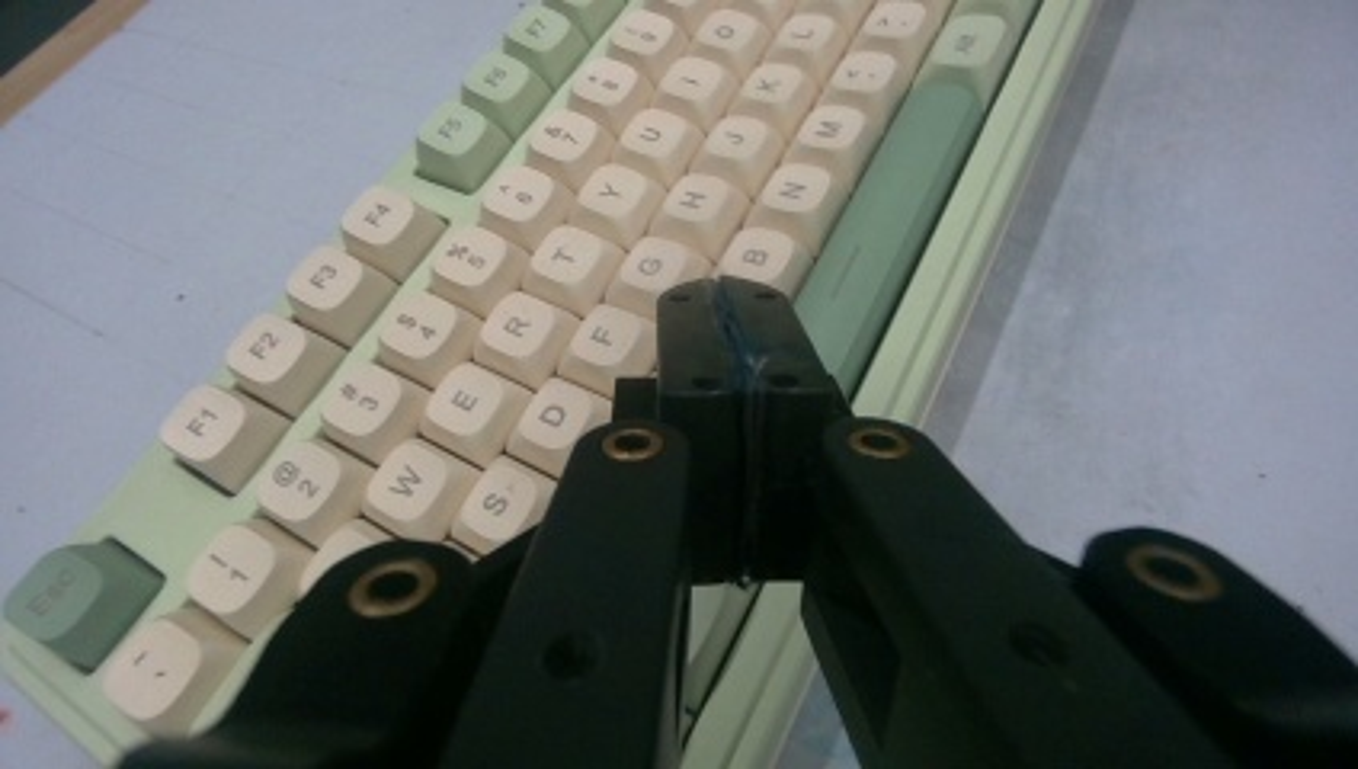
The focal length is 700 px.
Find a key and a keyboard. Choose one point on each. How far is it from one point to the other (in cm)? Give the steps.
Key: at (219, 430), depth ≈ 13.8 cm
Keyboard: at (786, 142), depth ≈ 16.0 cm
Gap across the image ≈ 13.3 cm
Depth gap = 16.0 - 13.8 = 2.2 cm
Straight-line distance = √(gap across the image² + depth gap²) = √(13.3² + 2.2²) = 13.5 cm
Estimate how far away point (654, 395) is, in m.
0.097
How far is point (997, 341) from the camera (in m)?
0.153
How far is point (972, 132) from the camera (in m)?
0.154
